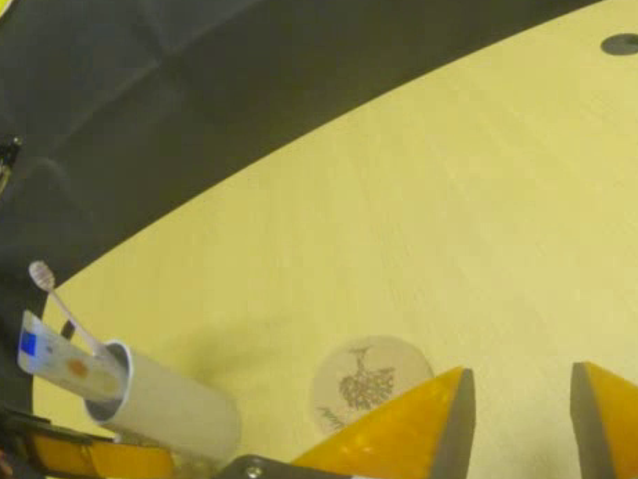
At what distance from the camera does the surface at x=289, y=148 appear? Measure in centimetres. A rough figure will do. 58 centimetres from the camera.
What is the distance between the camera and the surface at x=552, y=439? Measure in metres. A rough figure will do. Looks like 0.19 metres.
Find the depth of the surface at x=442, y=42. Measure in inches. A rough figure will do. It's 21 inches away.
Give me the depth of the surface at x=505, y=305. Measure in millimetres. Approximately 256 millimetres.
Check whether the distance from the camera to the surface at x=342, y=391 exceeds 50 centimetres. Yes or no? No.
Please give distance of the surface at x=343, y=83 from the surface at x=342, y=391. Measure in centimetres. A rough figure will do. 44 centimetres or so.
